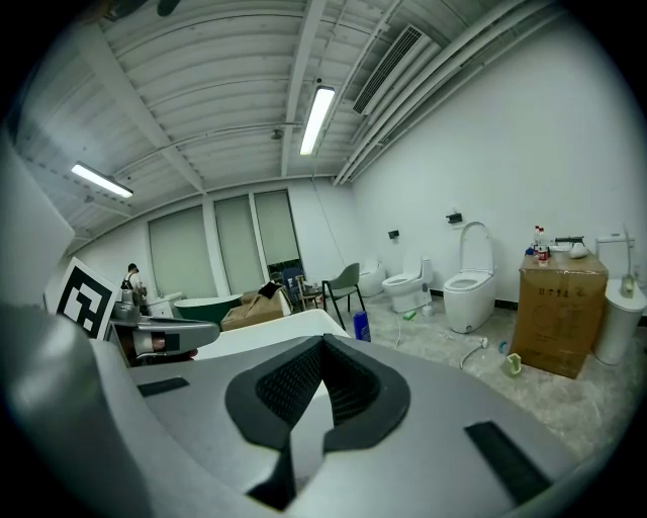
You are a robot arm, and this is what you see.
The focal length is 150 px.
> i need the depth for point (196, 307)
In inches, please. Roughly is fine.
75 in
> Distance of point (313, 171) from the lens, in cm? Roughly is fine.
300 cm
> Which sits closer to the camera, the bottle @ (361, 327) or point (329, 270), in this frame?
the bottle @ (361, 327)
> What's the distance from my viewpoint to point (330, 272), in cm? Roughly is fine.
327 cm
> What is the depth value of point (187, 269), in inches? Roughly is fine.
100 in
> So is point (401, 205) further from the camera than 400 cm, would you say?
no
